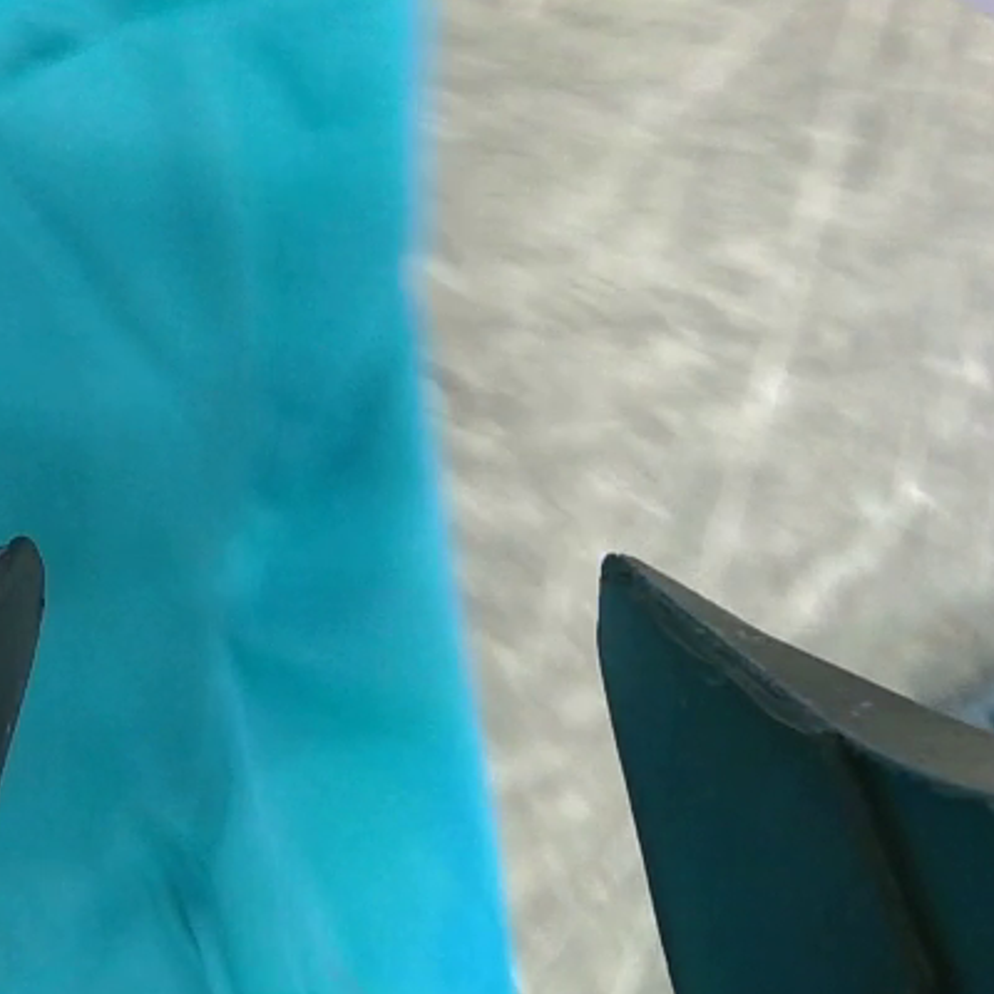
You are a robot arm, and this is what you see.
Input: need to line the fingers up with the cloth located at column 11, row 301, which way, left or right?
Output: left
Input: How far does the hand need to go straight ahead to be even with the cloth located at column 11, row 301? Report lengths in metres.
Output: 0.057 meters
